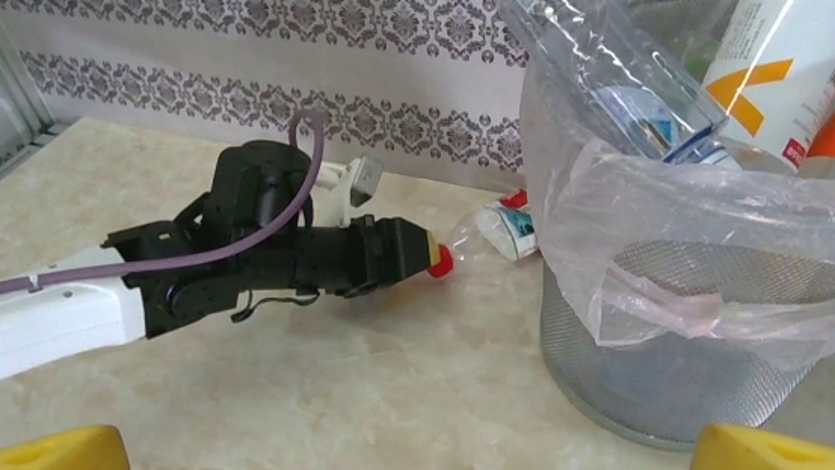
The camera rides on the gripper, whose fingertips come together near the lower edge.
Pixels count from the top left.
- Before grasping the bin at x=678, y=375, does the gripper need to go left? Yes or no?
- no
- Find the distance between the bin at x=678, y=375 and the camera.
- 0.406m
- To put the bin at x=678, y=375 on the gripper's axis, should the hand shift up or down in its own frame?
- down
